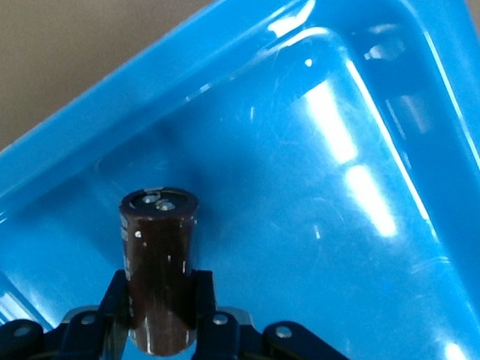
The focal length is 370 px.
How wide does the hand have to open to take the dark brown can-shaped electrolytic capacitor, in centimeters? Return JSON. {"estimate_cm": 2.4}
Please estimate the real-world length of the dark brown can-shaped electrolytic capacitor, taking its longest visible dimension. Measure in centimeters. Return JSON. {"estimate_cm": 6.5}
